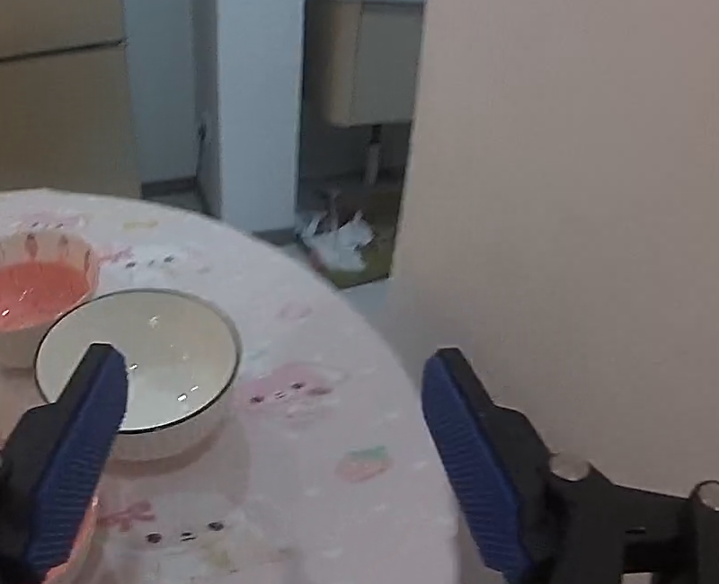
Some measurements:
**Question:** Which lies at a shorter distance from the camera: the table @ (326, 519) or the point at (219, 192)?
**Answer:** The table @ (326, 519), it seems.

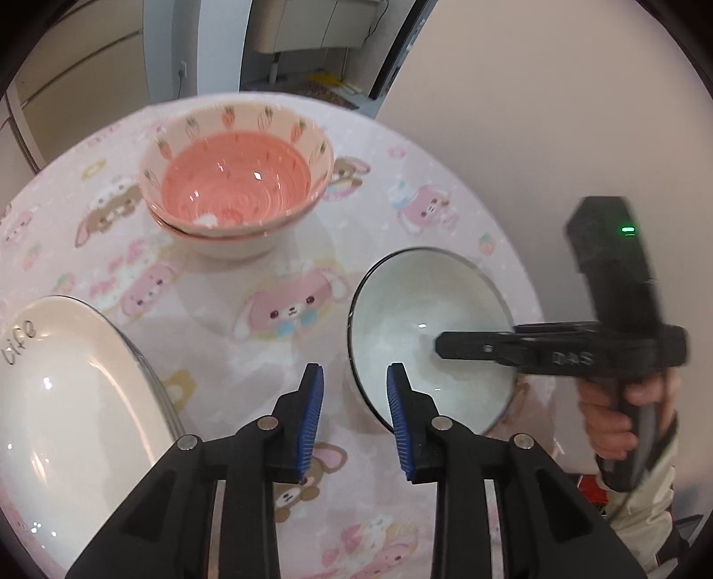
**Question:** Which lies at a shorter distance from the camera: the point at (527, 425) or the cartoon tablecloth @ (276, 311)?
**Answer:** The cartoon tablecloth @ (276, 311), it seems.

